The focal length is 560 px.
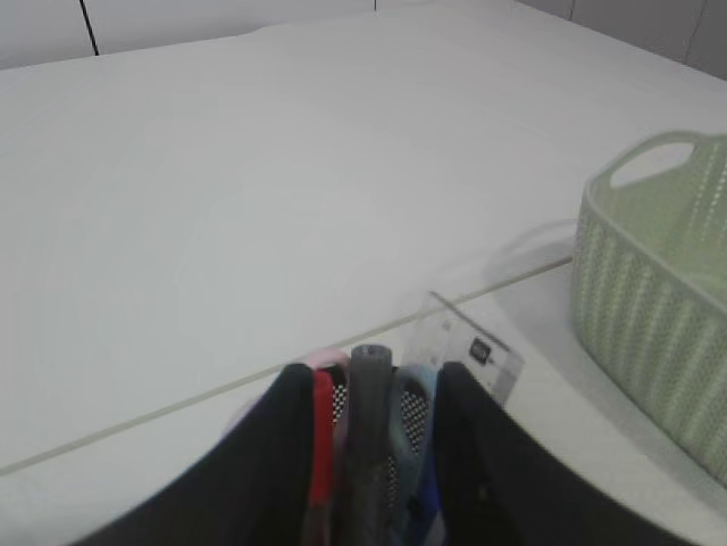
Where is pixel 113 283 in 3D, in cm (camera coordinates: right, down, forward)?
(-16.5, 1.9, 36.9)

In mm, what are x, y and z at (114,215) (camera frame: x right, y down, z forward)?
(-192, -30, 431)

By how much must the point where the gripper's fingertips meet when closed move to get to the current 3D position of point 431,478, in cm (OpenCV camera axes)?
(1.4, 2.3, 1.8)

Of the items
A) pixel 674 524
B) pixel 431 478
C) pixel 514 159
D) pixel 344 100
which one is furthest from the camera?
pixel 344 100

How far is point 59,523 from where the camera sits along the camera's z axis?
0.245 metres

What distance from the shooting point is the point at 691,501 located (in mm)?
253

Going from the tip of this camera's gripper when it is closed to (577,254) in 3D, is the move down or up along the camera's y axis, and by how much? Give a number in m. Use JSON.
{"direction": "up", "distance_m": 0.032}

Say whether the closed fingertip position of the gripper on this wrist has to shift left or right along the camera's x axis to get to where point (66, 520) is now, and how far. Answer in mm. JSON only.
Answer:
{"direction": "left", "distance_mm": 133}

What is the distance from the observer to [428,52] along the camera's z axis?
2.348ft

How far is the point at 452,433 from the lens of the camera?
0.326 ft

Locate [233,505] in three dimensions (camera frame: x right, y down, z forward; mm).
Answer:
(-16, 31, 69)

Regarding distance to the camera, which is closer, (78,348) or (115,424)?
(115,424)

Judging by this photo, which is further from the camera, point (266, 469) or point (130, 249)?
point (130, 249)

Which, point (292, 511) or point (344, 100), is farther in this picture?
point (344, 100)

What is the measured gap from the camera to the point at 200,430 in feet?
0.925

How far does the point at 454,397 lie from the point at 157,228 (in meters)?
0.363

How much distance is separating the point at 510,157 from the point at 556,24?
408 millimetres

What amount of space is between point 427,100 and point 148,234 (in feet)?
1.084

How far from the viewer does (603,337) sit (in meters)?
0.290

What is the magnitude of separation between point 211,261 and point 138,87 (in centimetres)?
34.1

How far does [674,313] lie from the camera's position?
0.779 ft

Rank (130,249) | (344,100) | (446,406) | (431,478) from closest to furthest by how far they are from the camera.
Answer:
(446,406), (431,478), (130,249), (344,100)

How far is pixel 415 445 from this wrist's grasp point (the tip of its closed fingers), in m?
0.029

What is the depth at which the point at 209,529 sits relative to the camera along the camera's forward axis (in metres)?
0.064

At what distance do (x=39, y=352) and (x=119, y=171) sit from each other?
8.10 inches

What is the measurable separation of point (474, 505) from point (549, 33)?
2.623 ft

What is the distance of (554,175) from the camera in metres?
0.479
